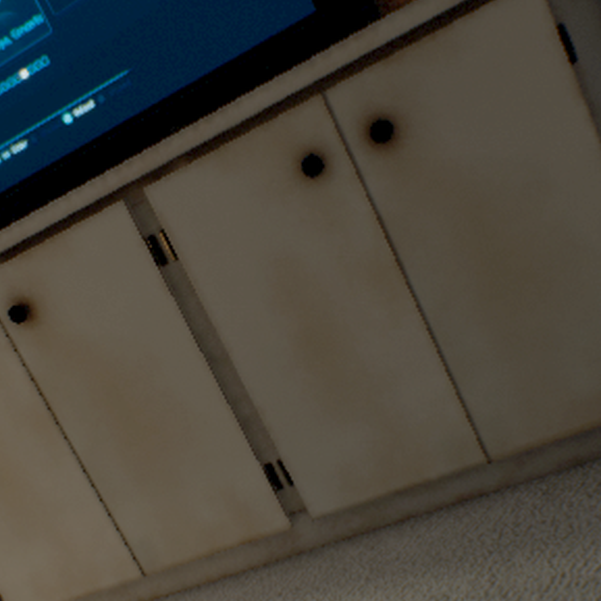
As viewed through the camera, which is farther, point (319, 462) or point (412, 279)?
point (319, 462)

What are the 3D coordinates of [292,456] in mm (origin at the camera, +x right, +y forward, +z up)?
(-24, 1429, -337)

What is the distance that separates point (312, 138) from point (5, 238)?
2.19 ft

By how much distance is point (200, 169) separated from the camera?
4.25 ft

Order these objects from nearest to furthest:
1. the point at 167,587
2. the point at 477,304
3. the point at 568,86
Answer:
the point at 568,86 → the point at 477,304 → the point at 167,587

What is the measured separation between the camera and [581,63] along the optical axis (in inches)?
48.4

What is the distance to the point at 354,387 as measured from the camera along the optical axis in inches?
54.4

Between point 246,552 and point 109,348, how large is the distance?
1.88 ft

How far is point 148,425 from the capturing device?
1439mm

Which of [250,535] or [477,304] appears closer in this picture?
[477,304]

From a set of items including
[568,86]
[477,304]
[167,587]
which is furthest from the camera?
[167,587]

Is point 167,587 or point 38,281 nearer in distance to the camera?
point 38,281

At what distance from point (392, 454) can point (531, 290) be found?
1.40ft

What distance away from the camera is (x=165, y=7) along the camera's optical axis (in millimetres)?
1350

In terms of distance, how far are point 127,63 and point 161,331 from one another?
1.86 feet

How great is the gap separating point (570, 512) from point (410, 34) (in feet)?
2.99

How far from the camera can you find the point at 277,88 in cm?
123

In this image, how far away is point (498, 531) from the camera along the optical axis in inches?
51.5

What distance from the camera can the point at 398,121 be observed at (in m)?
1.25

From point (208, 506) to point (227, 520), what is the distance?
5 cm

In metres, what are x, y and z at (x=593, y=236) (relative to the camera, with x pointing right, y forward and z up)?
(0.52, 1.27, 0.11)

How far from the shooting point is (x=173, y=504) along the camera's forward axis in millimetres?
1482

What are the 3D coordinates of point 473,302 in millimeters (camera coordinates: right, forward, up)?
(320, 1319, -6)
